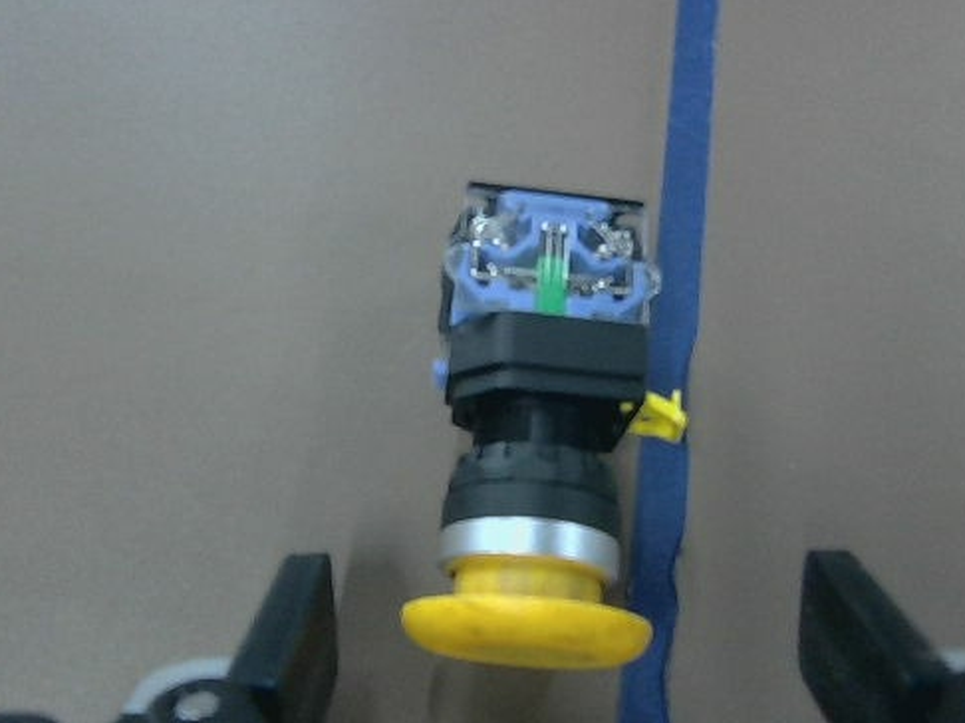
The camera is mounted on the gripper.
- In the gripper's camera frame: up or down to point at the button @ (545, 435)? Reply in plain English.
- Move up in the image.
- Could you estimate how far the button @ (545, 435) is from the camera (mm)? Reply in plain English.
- Its depth is about 148 millimetres.
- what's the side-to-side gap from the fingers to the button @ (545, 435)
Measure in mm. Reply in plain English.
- Estimate: 4 millimetres to the left.
